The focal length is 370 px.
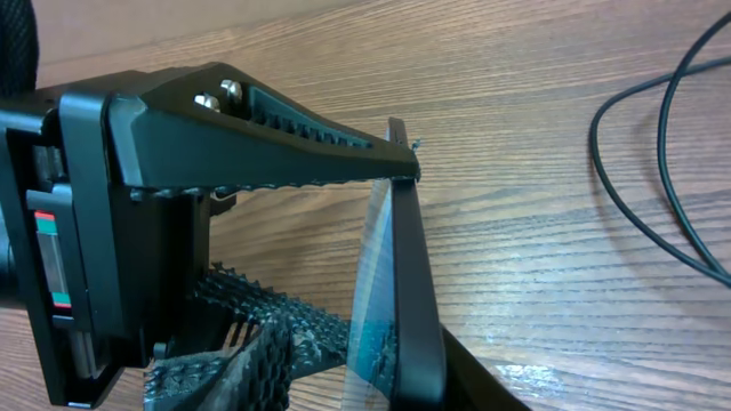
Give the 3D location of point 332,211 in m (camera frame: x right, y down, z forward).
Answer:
(-0.026, 0.007, 0.336)

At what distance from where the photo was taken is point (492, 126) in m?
0.32

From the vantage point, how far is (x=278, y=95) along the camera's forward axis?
0.12 metres

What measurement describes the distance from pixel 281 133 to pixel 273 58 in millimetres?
398

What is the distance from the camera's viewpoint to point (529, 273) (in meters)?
0.27

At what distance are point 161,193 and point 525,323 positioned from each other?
0.24 meters

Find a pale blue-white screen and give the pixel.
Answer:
(376, 274)

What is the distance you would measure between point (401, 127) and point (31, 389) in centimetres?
44.3

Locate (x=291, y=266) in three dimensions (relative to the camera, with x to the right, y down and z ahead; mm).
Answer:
(-62, 55, 327)

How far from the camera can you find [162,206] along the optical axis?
12.2 cm

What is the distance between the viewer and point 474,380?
6.4 cm

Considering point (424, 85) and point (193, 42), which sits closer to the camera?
point (424, 85)

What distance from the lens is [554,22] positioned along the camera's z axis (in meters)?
0.35

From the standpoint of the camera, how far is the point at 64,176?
8.7cm

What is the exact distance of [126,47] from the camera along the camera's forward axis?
1.840ft

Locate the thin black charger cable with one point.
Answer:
(594, 136)

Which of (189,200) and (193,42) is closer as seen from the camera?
(189,200)

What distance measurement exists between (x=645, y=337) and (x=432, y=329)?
0.24m
